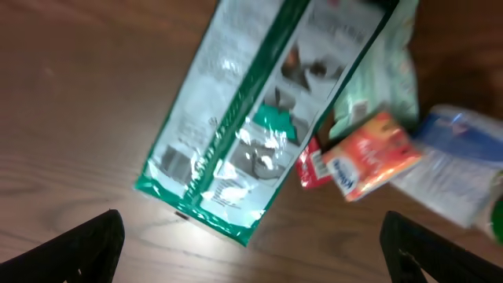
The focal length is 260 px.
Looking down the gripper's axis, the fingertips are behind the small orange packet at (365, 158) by 130 mm.
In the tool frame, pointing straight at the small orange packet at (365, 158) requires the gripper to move down.
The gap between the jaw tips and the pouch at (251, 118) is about 154 mm.
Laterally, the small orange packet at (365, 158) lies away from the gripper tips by 104 mm to the right.
